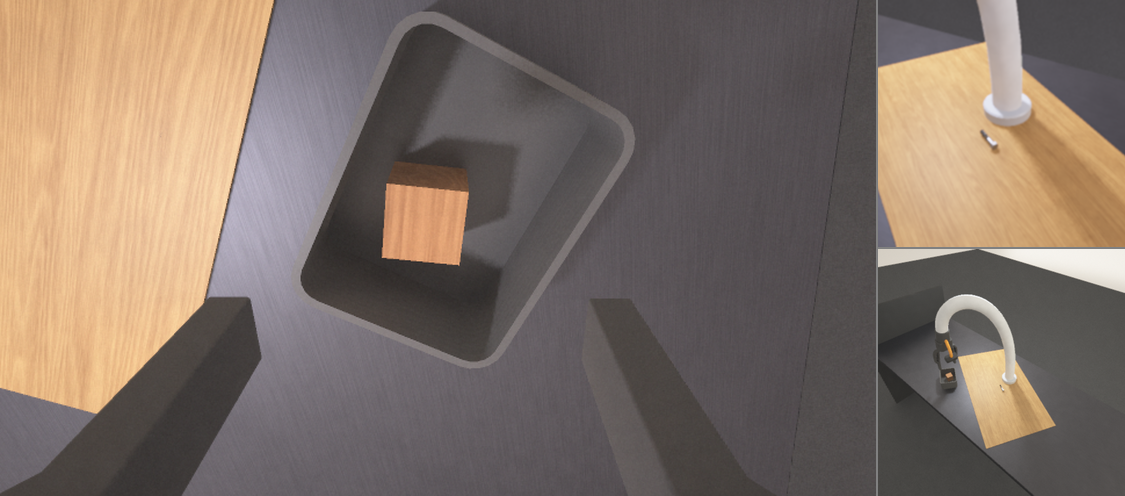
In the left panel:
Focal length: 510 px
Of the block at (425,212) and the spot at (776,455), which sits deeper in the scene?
The spot at (776,455)
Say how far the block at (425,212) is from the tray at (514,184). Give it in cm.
5.0 cm
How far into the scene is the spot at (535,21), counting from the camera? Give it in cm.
19.9 cm
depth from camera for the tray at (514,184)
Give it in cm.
22.5 cm
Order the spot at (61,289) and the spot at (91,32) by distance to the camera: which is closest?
The spot at (91,32)
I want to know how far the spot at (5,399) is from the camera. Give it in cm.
28.8 cm
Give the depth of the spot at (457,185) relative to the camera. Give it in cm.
20.0 cm
